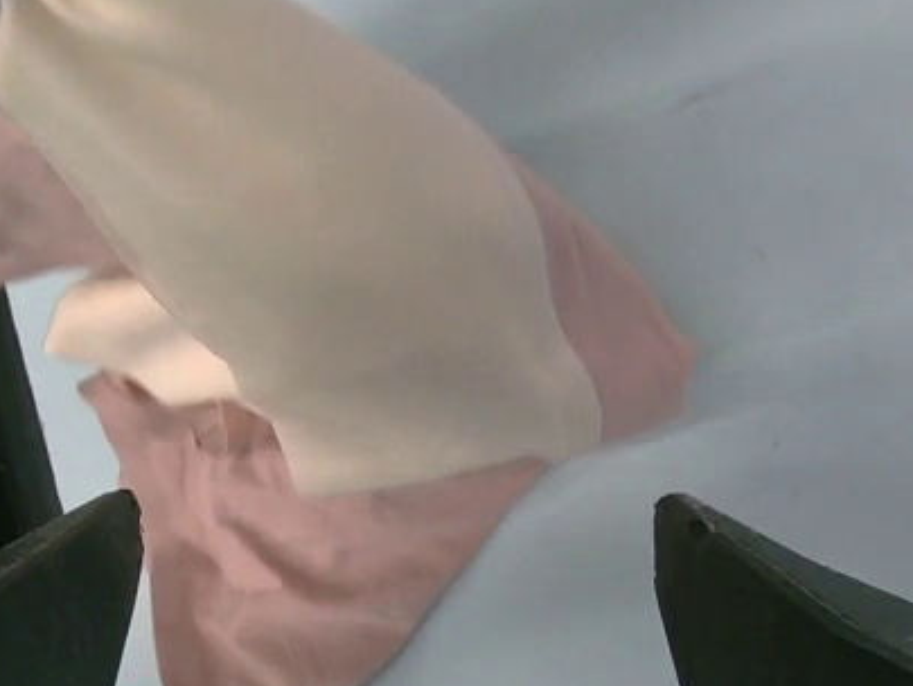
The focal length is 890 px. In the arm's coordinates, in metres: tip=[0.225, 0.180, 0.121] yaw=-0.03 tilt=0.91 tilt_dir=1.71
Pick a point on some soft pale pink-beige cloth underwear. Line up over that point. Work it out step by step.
Soft pale pink-beige cloth underwear: pixel (287, 592)
Going straight down, the gripper lands at: (475, 475)
Offset right in the picture ≈ -0.050 m
Offset up in the picture ≈ -0.032 m
Picture right, in the arm's axes = (cos(yaw), sin(yaw)) = (cos(-0.03), sin(-0.03)) = (1.000, -0.030)
Picture up, in the arm's axes = (-sin(yaw), cos(yaw)) = (0.030, 1.000)
Move = offset right × picture right + offset up × picture up = -0.050 × (1.000, -0.030) + (-0.032) × (0.030, 1.000) = (-0.051, -0.030) m
Target = tip + move = (0.225, 0.180) + (-0.051, -0.030) = (0.174, 0.150) m
Length of the move = √((-0.051)² + (-0.030)²) = 0.059 m
Lined up already (within 0.02 m)? 0.059 ≥ 0.02, so no
